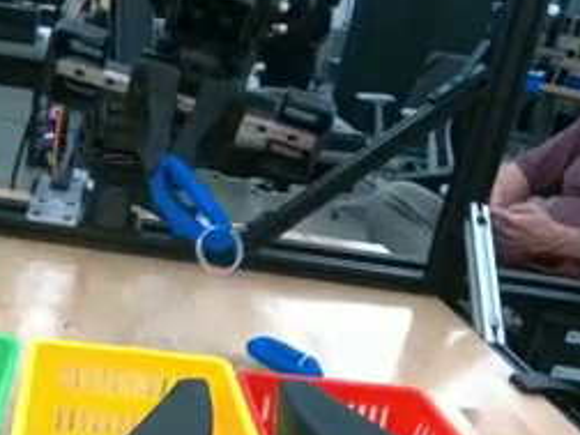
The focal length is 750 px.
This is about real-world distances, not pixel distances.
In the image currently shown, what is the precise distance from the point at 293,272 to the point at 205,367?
379mm

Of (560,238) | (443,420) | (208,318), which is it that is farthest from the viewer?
(560,238)

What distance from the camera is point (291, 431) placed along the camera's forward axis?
0.299 feet

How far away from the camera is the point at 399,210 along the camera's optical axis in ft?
4.840

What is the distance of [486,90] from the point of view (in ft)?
2.546

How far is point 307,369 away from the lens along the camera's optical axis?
0.541m

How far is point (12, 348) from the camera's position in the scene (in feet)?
1.250

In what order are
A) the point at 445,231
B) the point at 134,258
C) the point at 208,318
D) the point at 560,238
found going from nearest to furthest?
the point at 208,318, the point at 134,258, the point at 445,231, the point at 560,238

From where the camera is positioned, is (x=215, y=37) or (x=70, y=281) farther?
(x=70, y=281)

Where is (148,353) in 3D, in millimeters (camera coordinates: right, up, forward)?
(-80, -76, 407)

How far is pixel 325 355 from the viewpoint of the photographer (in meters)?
0.606

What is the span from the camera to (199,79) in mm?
457

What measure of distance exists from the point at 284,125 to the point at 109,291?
0.246 m

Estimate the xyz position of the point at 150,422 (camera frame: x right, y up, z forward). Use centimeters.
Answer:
(-1.7, -2.4, 8.6)

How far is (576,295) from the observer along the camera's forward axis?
881mm

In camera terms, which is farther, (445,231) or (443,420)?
(445,231)

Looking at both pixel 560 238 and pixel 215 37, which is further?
pixel 560 238

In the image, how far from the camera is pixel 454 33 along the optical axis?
3612mm

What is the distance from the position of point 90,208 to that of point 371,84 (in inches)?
129.36

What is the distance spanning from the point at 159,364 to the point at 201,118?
147 millimetres

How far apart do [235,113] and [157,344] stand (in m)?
0.198

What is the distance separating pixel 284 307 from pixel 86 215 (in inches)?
8.91

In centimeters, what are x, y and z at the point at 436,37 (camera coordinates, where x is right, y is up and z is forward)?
(65.2, 82.3, 368.0)
